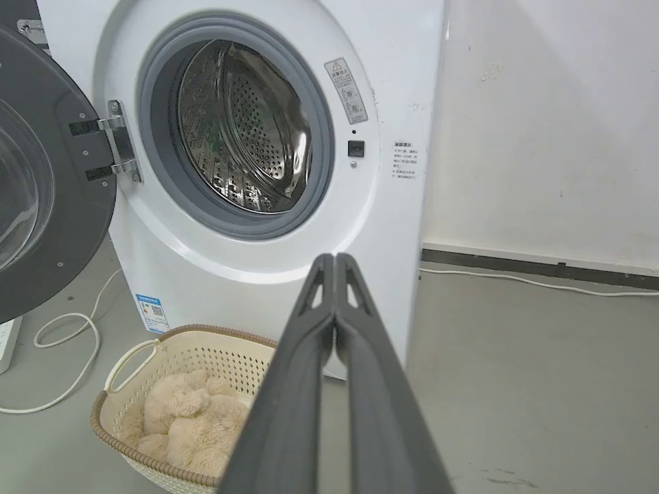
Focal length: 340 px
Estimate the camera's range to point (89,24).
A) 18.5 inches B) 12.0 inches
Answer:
A
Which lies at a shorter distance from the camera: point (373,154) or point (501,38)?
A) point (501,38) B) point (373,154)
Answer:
B
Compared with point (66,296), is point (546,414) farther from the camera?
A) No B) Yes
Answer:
A
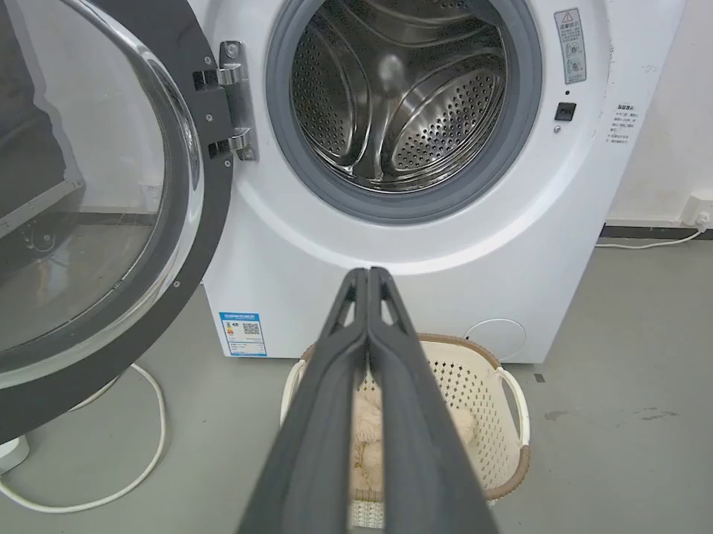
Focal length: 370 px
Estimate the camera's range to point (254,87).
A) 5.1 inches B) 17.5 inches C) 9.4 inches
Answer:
B
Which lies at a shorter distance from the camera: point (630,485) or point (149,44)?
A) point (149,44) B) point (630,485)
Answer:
A
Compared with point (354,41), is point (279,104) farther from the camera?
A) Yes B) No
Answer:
B
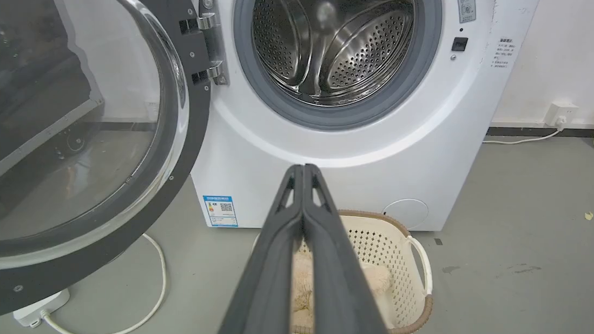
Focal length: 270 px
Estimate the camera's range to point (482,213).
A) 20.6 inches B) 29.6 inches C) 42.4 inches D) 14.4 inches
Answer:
B
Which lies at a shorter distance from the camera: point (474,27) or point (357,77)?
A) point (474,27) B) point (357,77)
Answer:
A
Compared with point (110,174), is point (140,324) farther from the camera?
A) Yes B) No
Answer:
A
